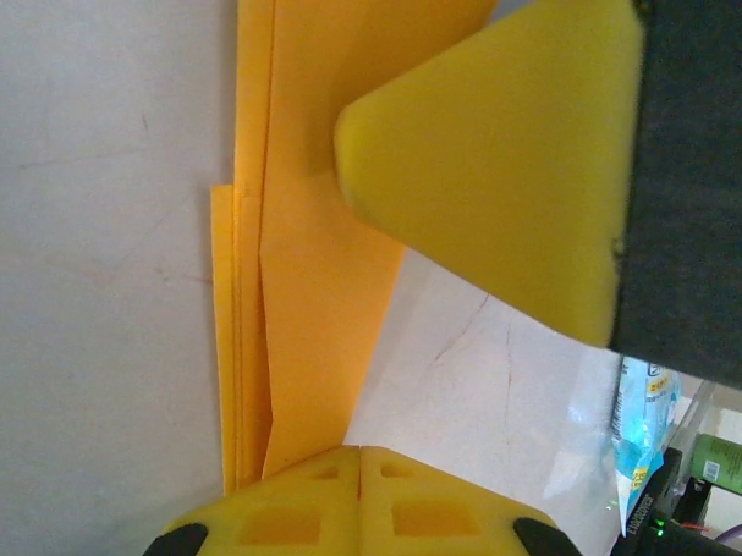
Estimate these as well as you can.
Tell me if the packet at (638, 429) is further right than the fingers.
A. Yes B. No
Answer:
A
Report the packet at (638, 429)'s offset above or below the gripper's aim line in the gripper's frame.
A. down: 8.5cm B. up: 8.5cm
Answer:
A
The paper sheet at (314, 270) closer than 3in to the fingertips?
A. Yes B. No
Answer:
A
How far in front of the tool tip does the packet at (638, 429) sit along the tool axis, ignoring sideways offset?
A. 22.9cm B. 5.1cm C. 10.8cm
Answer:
C
